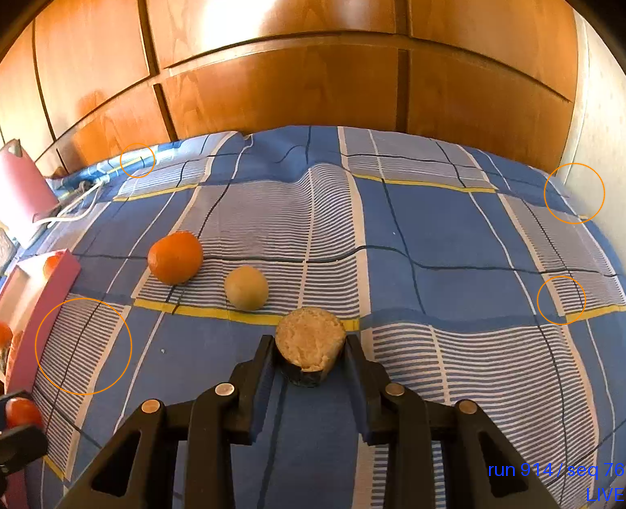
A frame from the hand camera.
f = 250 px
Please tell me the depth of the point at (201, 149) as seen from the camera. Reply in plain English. Depth: 12.4 inches.
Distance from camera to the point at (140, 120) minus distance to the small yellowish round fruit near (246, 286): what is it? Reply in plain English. Estimated 7.8 inches.
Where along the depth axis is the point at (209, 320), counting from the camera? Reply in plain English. Depth: 5.5 inches.
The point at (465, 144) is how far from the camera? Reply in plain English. Looks like 13.3 inches.
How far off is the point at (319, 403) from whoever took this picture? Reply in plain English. It's roughly 4.0 inches from the lens.
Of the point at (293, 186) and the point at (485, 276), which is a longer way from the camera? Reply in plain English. The point at (293, 186), it's more distant.
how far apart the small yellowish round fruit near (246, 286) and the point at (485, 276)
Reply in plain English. Around 6.4 inches.
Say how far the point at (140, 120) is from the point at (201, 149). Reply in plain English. About 7.5 inches apart.
